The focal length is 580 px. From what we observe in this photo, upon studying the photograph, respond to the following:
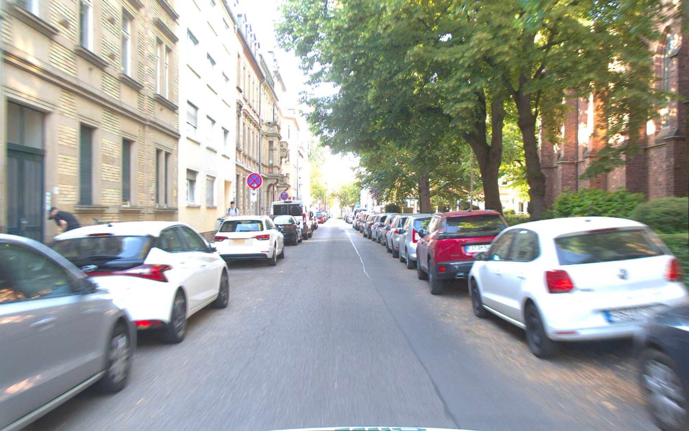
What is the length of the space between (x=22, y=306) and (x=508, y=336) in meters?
5.83

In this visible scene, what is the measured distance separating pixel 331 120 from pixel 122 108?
14356 mm

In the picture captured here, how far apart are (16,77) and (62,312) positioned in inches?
344

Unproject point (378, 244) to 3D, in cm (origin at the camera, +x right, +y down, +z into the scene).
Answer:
(141, 154, 2854)

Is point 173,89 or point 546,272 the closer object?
point 546,272

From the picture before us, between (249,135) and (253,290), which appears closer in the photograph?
(253,290)

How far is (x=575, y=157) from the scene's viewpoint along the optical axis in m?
43.9

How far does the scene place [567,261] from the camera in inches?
244

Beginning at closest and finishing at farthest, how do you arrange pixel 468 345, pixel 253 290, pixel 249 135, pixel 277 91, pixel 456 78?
pixel 468 345 < pixel 253 290 < pixel 456 78 < pixel 249 135 < pixel 277 91

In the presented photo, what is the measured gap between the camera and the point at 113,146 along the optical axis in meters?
16.1

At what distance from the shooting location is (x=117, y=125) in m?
16.4

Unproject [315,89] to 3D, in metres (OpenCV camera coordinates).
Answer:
(-1.85, -6.28, 31.21)

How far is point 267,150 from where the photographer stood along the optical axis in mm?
51437

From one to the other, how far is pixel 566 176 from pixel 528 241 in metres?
39.3

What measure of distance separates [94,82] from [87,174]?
225 cm

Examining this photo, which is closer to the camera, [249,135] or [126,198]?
[126,198]

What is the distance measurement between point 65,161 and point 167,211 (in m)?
7.29

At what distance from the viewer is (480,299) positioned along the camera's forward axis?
9102 mm

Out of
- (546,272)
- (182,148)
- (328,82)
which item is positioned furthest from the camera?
(182,148)

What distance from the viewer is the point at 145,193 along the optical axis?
61.6 feet

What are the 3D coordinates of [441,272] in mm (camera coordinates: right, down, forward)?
(1733, 1087, 10948)

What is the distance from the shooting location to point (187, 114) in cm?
2372

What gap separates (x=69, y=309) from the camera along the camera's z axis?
4374mm
